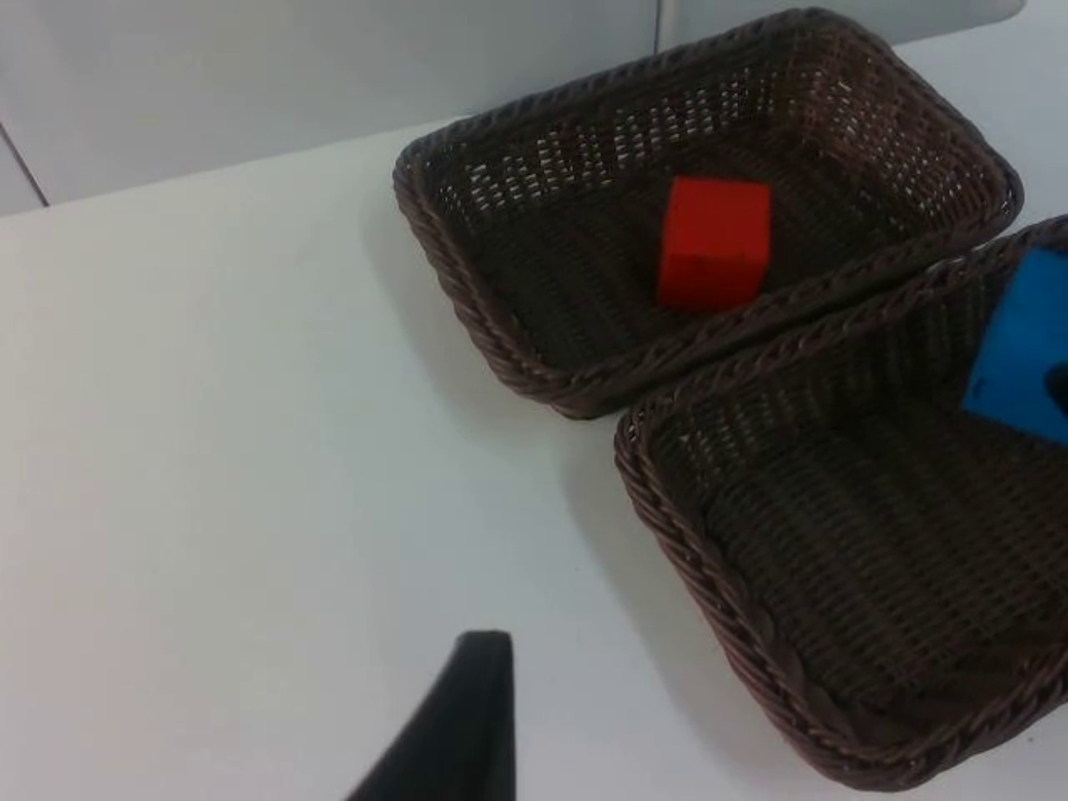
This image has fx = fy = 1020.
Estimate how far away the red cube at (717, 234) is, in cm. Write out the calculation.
Actual size ≈ 6.5 cm
Endpoints: (709, 309), (723, 181)
Size in pixels = sqrt((723 - 709)^2 + (309 - 181)^2) = 129 px
Distance from the camera = focal length * actual size / size in pixels = 1020 * 6.5 / 129 = 51.4 cm
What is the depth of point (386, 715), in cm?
45.1
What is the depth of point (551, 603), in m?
0.478
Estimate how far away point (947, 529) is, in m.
0.477
